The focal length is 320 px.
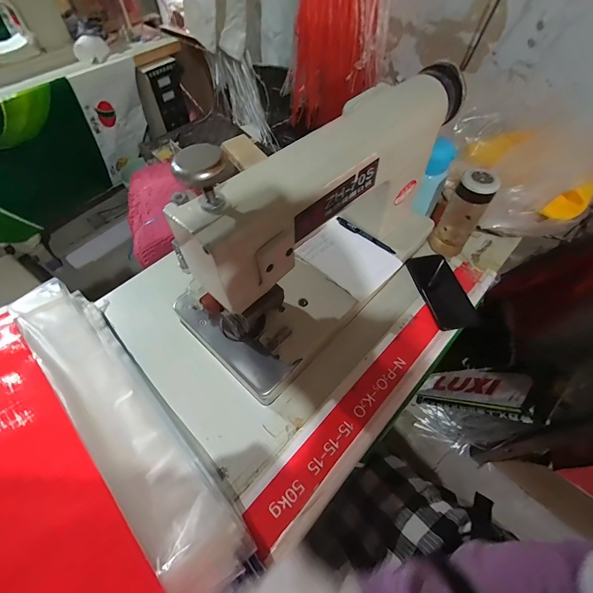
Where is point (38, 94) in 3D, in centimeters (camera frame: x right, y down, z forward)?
(-89.4, -70.1, 110.1)

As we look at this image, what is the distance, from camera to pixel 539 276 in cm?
87.6

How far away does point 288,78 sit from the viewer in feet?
3.315

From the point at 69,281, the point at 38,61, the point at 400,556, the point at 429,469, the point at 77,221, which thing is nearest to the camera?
the point at 400,556

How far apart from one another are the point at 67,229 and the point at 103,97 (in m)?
0.643

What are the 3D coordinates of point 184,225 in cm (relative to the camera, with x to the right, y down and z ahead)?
(-11.2, -7.1, 31.8)

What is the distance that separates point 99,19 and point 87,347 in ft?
4.788

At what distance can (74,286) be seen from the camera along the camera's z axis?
4.614ft

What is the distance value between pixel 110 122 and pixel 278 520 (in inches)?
62.56

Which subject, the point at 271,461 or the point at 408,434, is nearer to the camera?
the point at 271,461

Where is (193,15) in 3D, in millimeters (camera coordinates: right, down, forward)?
(-407, -1104, 1250)

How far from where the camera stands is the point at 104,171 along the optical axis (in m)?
1.475

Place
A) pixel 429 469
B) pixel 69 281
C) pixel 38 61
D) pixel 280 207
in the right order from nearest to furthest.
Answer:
pixel 280 207, pixel 429 469, pixel 38 61, pixel 69 281

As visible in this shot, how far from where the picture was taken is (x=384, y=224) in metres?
0.584

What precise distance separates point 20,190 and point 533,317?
1913 millimetres

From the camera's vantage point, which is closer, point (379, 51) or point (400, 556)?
point (400, 556)

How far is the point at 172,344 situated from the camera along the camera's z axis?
0.572 metres

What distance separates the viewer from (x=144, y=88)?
4.371 feet

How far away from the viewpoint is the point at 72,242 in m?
1.594

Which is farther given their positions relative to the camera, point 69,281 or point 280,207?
point 69,281

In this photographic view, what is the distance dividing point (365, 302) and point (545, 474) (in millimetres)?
816

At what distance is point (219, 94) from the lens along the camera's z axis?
4.883ft

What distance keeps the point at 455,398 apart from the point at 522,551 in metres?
0.726
